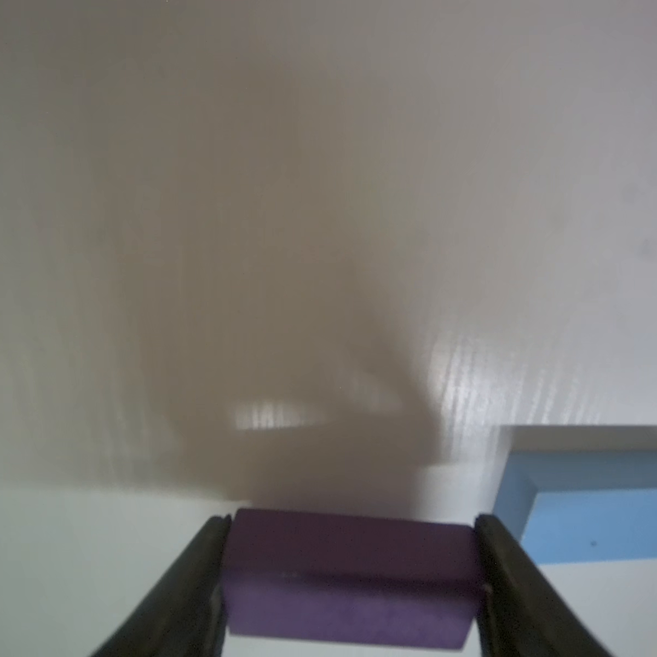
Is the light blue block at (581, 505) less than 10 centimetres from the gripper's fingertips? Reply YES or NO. YES
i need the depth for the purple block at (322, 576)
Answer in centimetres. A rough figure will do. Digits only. 8
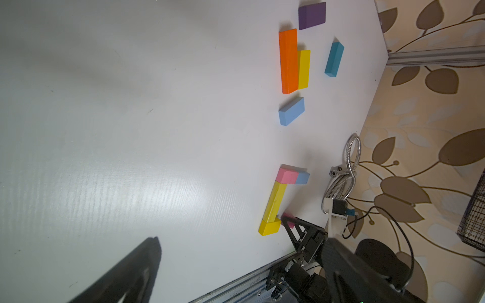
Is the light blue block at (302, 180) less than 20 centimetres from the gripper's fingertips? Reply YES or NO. NO
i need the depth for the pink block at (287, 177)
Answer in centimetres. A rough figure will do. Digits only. 37
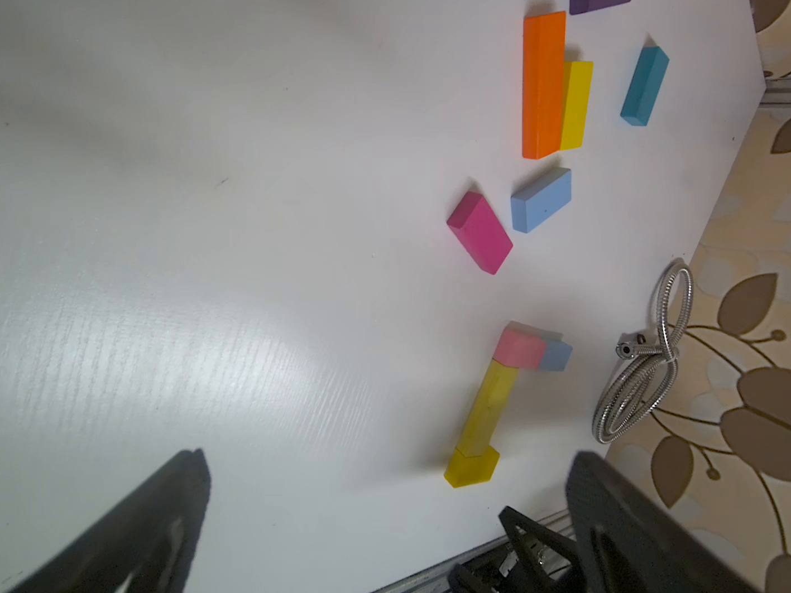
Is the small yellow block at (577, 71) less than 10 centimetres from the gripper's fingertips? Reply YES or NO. NO
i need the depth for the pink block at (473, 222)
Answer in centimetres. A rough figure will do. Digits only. 26
